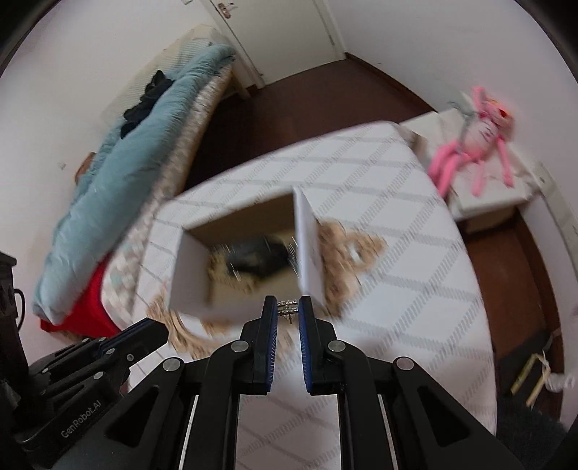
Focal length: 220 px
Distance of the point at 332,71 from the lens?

The camera is 58.6 inches from the point at 332,71.

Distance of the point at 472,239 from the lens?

The camera is 21.7 inches from the point at 472,239.

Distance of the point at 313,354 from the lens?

The camera is 2.9 inches from the point at 313,354.

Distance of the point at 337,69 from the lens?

The camera is 58.3 inches from the point at 337,69.

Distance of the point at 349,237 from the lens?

The camera is 10.4 inches from the point at 349,237.

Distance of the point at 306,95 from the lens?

The camera is 54.4 inches from the point at 306,95.

